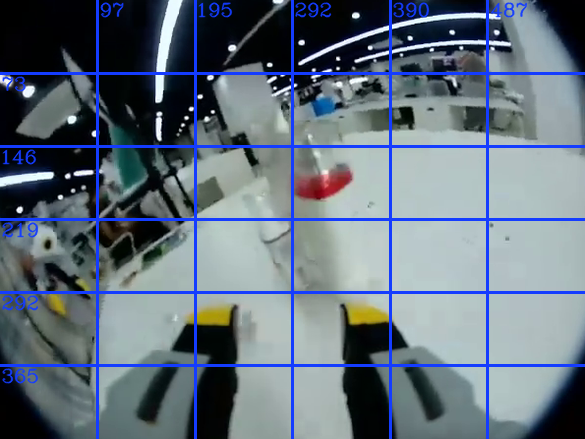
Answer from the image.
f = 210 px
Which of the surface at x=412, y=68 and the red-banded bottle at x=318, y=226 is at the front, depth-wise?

the red-banded bottle at x=318, y=226

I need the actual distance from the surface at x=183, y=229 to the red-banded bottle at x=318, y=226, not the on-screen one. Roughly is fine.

0.5 metres

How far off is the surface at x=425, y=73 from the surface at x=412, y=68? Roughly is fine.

0.5 metres

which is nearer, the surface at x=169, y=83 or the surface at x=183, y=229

the surface at x=183, y=229

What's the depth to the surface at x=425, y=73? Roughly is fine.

3.0 metres

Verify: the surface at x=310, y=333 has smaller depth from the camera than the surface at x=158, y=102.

yes

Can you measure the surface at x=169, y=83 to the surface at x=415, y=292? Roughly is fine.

5.0 metres

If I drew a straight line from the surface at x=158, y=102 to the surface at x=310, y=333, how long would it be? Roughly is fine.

5.4 metres

